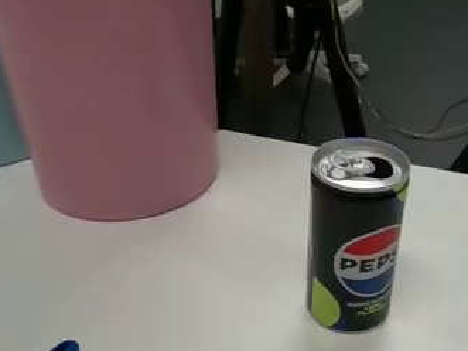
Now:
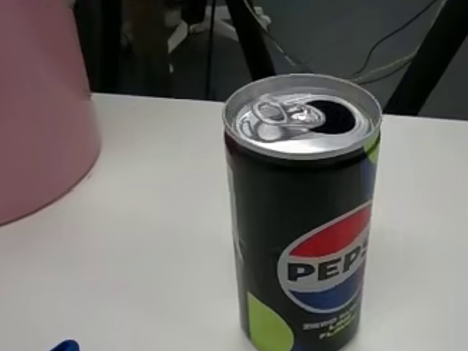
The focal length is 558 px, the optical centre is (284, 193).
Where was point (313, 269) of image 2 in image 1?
[356, 263]
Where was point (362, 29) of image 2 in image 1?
[457, 83]
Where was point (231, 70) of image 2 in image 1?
[323, 111]
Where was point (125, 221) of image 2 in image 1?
[233, 225]
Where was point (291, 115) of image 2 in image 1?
[353, 164]
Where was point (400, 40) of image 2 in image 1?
out of view
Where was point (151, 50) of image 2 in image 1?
[259, 94]
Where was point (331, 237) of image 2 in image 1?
[370, 243]
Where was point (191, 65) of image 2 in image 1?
[288, 103]
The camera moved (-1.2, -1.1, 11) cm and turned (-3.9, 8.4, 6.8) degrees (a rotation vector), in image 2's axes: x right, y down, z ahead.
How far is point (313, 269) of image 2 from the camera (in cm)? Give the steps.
In image 1: (356, 263)
Lens distortion: small
With the camera's turn undone = (356, 263) rotated by (3.9, -8.4, -6.8) degrees = (279, 220)
Disparity in y = 220 - 269 = -49 px
Pixels from centre = 220 - 193 = 27 px
Depth = (focal length · move down - pixels from centre · move ahead) / disparity = (558 · (-1.1) - 27 · 11) / (-49) = (-613.8 - 297) / (-49) = -910.8 / (-49) = 18.6 cm
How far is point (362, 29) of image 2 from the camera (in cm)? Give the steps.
In image 1: (457, 83)
Lens distortion: small
With the camera's turn undone = (457, 83) rotated by (3.9, -8.4, -6.8) degrees = (357, 32)
Disparity in x = 357 - 362 = -5 px, too small to triangulate
Estimated depth ≈ 281.4 cm
